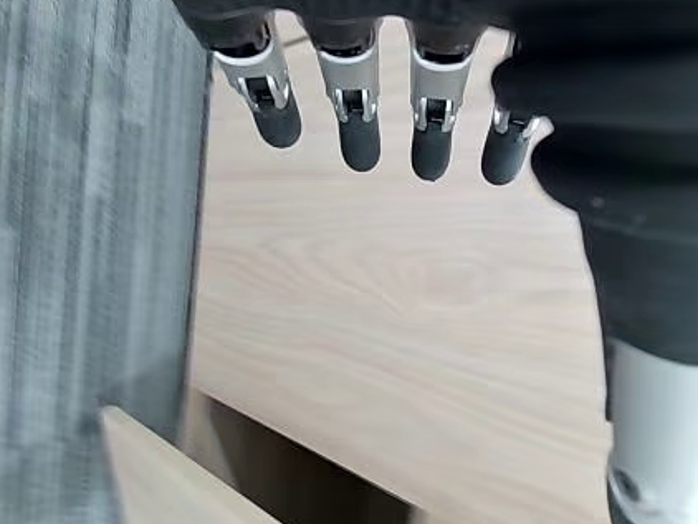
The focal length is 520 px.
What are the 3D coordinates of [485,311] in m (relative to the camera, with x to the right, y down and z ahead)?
(0.102, 0.037, 0.376)

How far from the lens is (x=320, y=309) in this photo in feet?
1.690

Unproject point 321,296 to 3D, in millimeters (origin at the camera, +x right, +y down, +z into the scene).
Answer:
(-26, 35, 513)

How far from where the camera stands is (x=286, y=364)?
55.7cm

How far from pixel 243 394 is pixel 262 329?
8.9cm

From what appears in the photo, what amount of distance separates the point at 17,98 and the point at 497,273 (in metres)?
0.551

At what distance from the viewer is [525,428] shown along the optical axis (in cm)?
34.7

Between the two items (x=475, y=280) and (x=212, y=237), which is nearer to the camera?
(x=475, y=280)

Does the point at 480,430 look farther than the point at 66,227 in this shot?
No

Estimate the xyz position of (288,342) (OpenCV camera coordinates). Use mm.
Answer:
(-64, 87, 556)

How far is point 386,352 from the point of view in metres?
0.446

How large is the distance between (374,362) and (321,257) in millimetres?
123

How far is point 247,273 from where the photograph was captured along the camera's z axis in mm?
625

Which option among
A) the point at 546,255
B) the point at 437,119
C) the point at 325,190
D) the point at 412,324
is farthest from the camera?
the point at 325,190

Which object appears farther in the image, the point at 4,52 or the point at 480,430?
the point at 4,52

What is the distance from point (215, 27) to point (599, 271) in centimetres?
9.1

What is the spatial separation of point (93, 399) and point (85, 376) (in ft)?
0.111

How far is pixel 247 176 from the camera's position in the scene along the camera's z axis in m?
0.632

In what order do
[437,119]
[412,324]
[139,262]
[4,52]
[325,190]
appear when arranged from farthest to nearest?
[139,262]
[4,52]
[325,190]
[412,324]
[437,119]

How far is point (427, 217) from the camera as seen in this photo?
420mm

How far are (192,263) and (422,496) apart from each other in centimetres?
48.0

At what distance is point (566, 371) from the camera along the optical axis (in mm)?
328

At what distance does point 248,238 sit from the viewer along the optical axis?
2.047 feet
